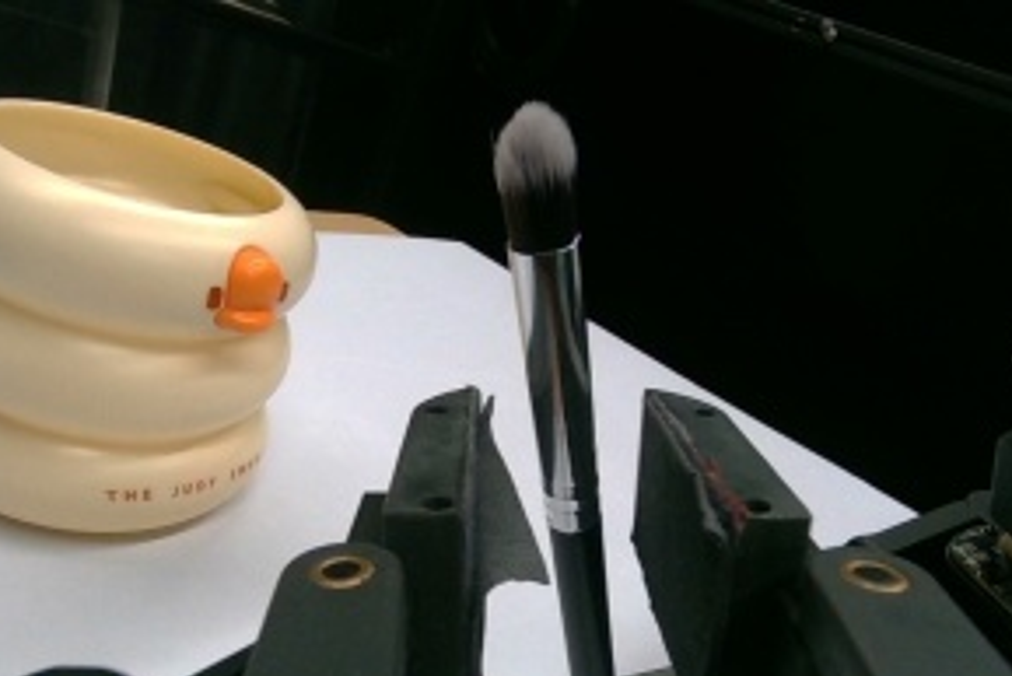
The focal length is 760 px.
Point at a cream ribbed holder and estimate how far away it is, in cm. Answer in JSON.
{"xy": [113, 264], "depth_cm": 17.6}
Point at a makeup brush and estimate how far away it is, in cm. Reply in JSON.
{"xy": [534, 152], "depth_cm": 7.5}
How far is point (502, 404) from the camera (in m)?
0.406
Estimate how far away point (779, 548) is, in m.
0.075
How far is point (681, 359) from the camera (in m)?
1.294
